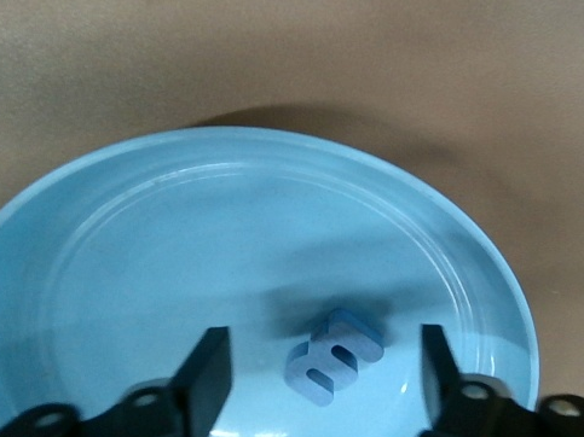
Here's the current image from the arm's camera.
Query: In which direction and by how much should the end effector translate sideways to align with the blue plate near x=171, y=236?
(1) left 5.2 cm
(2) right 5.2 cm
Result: 1
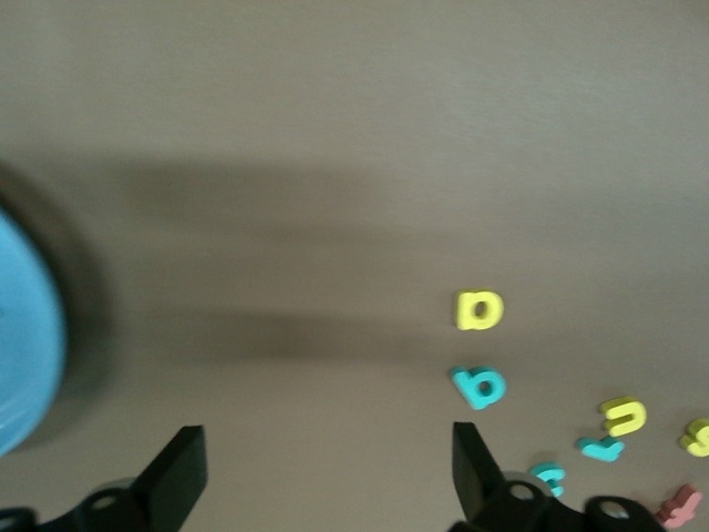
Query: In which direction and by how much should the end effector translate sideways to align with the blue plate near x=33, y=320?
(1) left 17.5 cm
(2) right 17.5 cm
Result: 1
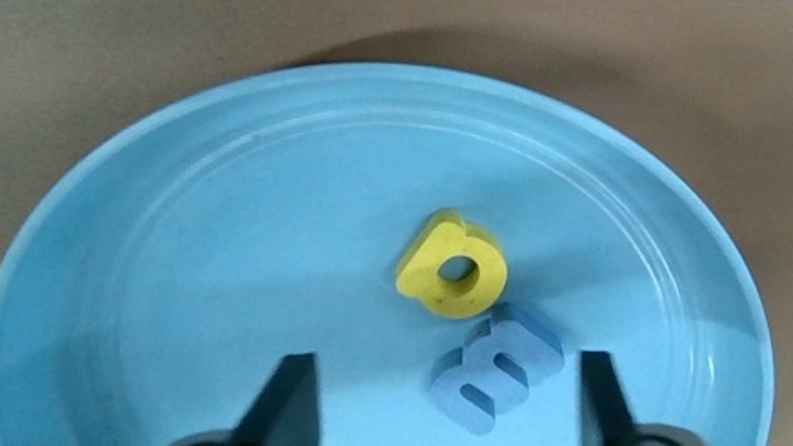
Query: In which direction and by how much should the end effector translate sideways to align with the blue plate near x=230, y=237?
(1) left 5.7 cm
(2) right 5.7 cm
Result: 1
